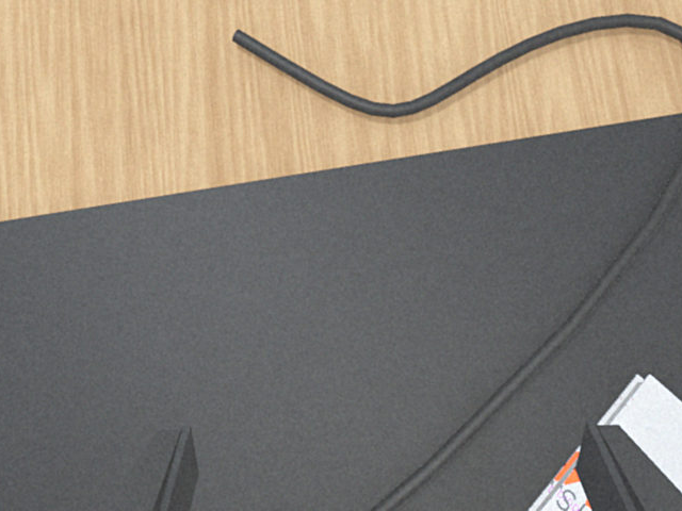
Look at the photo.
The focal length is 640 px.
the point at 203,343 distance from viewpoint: 22.1 cm
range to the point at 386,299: 22.5 cm
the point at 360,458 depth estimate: 21.5 cm
